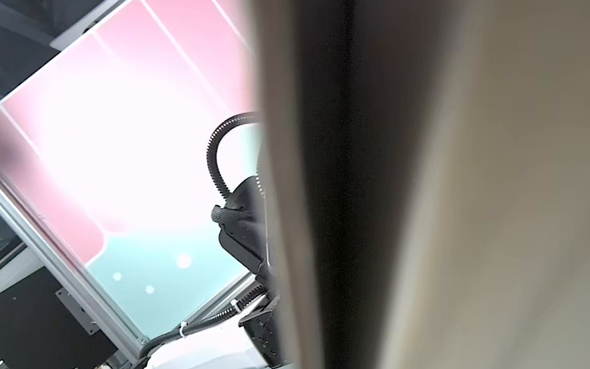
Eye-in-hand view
closest to lens, the spot at (x=207, y=347) or the spot at (x=153, y=158) ... the spot at (x=207, y=347)
the spot at (x=110, y=59) z distance from camera ... 0.830 meters
the spot at (x=152, y=1) depth from viewpoint ... 0.820 meters
Distance (the spot at (x=78, y=180), the spot at (x=152, y=1)) ... 0.344 meters
depth to the spot at (x=78, y=180) ... 0.839 meters
the spot at (x=153, y=158) to the spot at (x=55, y=336) straight line ... 0.414 meters
